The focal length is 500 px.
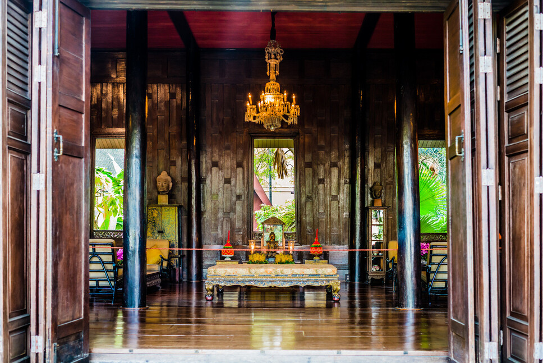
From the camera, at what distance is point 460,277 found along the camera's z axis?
158 inches

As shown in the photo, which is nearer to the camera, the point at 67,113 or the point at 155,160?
the point at 67,113

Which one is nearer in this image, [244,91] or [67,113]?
[67,113]

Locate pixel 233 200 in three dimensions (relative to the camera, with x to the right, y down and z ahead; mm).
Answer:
(-796, 390, 10611)

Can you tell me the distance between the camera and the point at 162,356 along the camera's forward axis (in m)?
4.25

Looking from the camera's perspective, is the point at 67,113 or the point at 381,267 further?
the point at 381,267

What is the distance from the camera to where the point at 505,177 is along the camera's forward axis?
3.95 m

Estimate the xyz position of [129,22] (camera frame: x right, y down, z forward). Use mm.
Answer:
(-1988, -2220, 7052)

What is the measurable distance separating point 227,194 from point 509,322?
24.1 ft

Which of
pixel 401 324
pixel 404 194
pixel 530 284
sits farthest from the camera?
pixel 404 194

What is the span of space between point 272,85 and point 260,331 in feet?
14.2

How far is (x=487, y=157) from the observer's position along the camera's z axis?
12.3 feet

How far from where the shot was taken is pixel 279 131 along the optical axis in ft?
35.1

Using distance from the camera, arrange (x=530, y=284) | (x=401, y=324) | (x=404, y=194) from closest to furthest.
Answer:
(x=530, y=284), (x=401, y=324), (x=404, y=194)

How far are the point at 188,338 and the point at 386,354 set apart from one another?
1821mm

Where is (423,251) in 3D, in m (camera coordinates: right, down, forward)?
(3.13, 1.44, 10.36)

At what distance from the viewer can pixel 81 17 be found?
14.2ft

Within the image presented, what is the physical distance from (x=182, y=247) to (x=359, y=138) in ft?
13.8

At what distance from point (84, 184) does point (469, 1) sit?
3.51 meters

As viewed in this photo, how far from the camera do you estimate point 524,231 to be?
3.68 metres

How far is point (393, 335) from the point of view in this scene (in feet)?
16.2

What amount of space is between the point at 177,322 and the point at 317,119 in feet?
20.5

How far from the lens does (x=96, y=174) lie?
35.3 ft
